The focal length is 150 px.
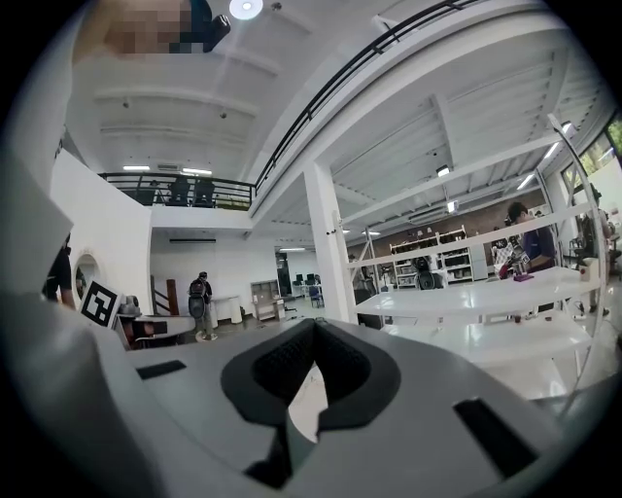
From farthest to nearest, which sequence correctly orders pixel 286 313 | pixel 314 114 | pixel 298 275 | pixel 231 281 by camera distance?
1. pixel 298 275
2. pixel 286 313
3. pixel 231 281
4. pixel 314 114

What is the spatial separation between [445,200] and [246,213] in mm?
3830

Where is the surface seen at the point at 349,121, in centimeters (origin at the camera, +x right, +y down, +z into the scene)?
(32.2, -119.1, 111.0)

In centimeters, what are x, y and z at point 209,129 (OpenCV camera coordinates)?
(-372.7, -416.3, 367.2)

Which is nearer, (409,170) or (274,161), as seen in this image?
(409,170)

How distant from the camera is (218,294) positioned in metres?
3.610

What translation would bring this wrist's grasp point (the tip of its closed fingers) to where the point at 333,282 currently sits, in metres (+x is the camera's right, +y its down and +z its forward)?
(0.183, 0.275, 1.247)

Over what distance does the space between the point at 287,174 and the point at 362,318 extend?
2.271m

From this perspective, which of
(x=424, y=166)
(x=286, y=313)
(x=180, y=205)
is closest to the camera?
(x=424, y=166)

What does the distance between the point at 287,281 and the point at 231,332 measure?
2.794 m

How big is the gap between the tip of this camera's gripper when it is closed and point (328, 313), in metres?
1.460

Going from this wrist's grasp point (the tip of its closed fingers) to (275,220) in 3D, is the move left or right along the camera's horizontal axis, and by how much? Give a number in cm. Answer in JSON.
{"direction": "left", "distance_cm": 106.5}

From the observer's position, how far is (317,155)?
1.485m

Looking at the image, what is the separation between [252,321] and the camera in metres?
3.561

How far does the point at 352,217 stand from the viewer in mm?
1311

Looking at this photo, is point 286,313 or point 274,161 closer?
point 274,161

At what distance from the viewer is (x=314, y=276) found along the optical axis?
6037 millimetres

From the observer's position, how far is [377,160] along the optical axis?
194.5 centimetres

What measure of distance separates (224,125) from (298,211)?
4361 millimetres

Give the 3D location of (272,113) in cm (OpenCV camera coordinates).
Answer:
(-114.7, -363.2, 306.4)

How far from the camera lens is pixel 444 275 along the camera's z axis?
3152mm

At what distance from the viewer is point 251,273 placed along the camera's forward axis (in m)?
4.296

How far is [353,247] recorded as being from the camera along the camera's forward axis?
5.021 metres

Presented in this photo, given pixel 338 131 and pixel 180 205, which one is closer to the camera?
pixel 338 131

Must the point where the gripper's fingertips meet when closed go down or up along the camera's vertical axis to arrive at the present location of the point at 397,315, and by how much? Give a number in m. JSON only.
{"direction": "down", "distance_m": 0.470}

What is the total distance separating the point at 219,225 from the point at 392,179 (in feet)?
12.580

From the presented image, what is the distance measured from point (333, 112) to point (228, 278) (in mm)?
4451
